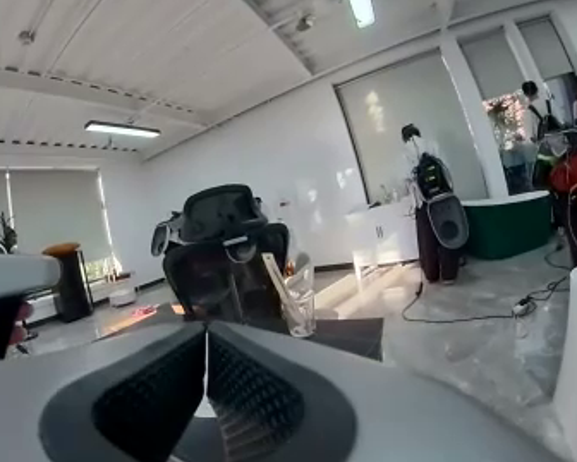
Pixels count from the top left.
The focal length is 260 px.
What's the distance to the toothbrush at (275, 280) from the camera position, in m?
0.596 m.
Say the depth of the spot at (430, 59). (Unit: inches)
119.4 in.
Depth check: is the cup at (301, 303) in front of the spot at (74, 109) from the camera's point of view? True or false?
True.
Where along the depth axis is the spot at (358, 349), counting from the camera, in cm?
52.8 cm.
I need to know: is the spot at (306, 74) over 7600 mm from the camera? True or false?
False.
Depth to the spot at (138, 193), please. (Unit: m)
4.033 m.
